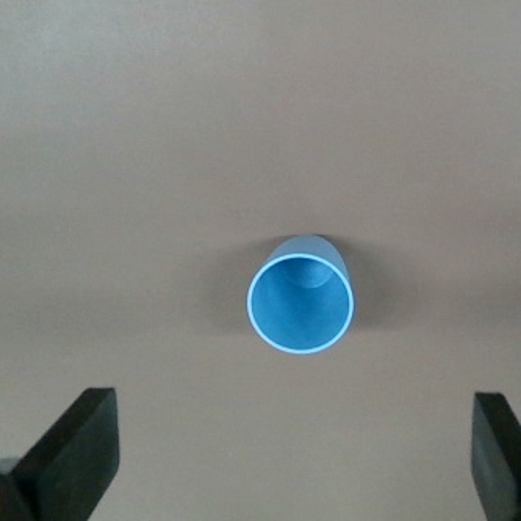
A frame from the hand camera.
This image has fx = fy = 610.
Tool tip moves 20 cm along its heading. Still short of the blue cup near (299,301) afterwards? (Y/N) Answer: Y.
Which way must you shift to be aligned with the blue cup near (299,301): left or right? Answer: It's left for the blue cup near (299,301).
